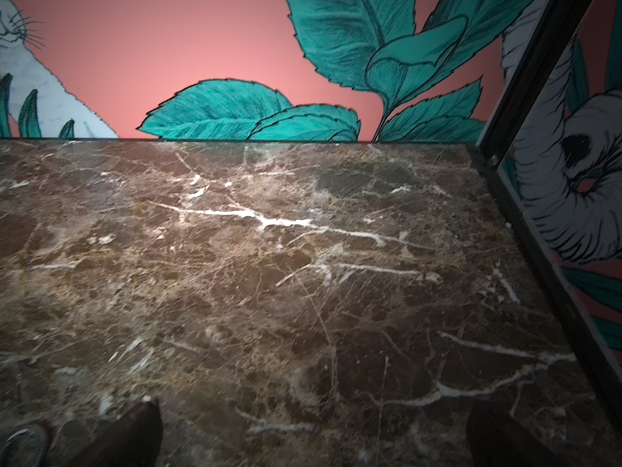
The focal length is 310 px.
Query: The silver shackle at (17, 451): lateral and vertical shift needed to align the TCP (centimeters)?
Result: left 20.6 centimetres and down 13.3 centimetres
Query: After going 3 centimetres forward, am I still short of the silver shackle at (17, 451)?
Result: yes
